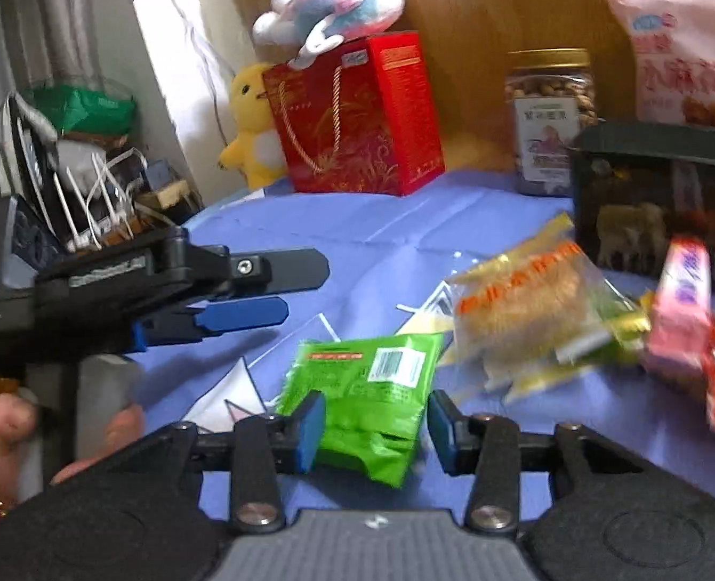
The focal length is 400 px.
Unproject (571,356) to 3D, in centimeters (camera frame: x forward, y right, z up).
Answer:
(16.1, 9.8, -3.0)

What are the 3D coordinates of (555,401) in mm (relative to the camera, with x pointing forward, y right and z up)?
(166, 94, -52)

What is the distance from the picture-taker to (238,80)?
554 millimetres

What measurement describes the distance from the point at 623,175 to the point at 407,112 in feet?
0.99

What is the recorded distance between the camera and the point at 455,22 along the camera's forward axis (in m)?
0.41

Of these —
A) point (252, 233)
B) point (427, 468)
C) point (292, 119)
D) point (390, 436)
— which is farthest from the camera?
point (292, 119)

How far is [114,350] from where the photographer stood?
16.1 cm

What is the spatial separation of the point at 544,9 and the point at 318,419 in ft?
1.57

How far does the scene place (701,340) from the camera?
0.340 feet

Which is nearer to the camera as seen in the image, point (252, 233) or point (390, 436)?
point (390, 436)

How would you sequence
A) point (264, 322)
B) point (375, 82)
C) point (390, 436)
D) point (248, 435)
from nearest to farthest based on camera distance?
1. point (248, 435)
2. point (390, 436)
3. point (264, 322)
4. point (375, 82)

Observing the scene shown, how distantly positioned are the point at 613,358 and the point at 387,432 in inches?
4.73

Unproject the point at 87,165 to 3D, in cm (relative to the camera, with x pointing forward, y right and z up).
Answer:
(69.3, -59.4, 27.9)

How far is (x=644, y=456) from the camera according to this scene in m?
0.12

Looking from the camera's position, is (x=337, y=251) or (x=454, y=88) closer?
(x=337, y=251)

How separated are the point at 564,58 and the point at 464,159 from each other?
228mm

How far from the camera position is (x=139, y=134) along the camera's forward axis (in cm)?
80.7

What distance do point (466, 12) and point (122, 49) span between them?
2.541ft

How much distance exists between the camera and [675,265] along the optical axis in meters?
0.15

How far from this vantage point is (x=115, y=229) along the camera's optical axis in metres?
0.72

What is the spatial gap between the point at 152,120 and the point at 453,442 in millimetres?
922

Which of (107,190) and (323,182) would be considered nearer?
(323,182)

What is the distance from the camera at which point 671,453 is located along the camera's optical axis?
0.12 m
